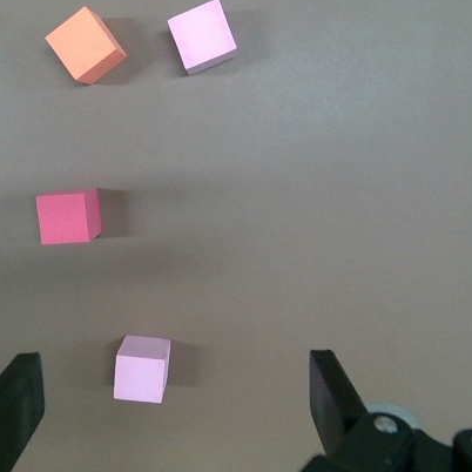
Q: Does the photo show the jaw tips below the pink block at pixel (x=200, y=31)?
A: yes
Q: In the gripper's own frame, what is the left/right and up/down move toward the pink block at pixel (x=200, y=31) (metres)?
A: right: 0.006 m / up: 0.200 m
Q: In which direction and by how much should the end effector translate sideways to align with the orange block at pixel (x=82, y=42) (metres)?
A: left: 0.128 m
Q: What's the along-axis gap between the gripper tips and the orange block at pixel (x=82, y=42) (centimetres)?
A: 37.9 cm
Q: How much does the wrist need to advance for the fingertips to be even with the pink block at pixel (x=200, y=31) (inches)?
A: 14.8 in
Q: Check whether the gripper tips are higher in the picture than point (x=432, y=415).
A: yes
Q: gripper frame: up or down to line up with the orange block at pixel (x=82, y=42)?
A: up
